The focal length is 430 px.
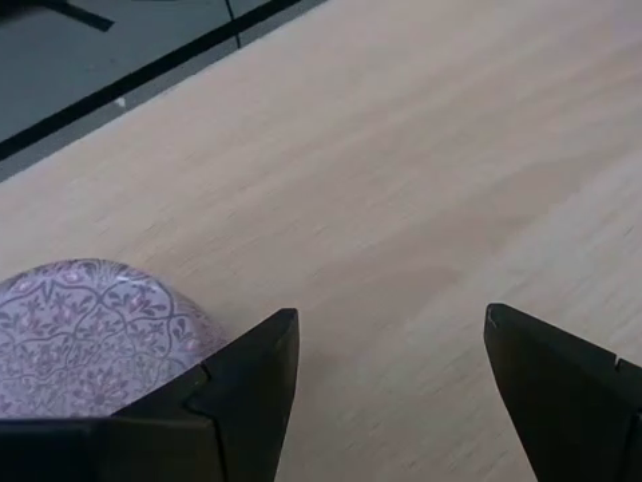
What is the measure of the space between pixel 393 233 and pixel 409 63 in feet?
0.23

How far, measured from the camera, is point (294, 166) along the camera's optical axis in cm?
14.6

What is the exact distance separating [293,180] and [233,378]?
0.09 metres

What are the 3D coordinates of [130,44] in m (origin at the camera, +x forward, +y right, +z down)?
(1.561, -0.667, -0.688)

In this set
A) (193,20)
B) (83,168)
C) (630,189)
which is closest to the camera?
(630,189)

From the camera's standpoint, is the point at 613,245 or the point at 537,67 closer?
the point at 613,245

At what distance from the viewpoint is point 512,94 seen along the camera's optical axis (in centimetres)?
14.9

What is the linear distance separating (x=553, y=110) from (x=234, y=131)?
0.364ft

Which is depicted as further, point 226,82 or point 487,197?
point 226,82

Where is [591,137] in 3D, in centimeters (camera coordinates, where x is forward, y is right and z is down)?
(14.0, 9.1, -3.5)

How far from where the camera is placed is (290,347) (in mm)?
95

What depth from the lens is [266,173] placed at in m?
0.15

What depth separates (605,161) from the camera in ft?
0.45

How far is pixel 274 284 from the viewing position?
0.13 m

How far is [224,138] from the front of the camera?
0.15 meters

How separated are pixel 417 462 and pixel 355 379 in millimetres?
26

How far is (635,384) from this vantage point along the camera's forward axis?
0.06 metres
